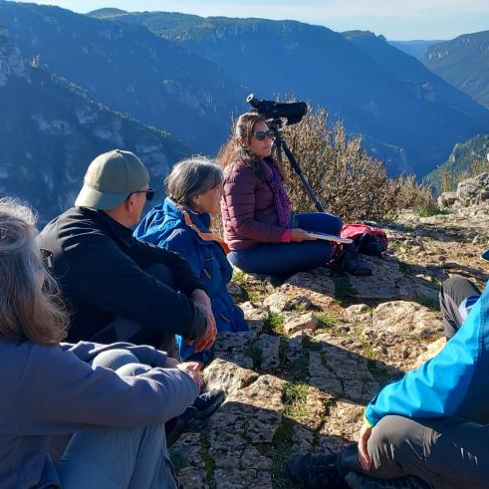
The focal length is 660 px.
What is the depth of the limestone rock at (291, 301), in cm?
444.9
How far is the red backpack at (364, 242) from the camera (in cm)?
531.6
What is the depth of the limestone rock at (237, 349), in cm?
368.2
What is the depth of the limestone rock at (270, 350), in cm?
364.3
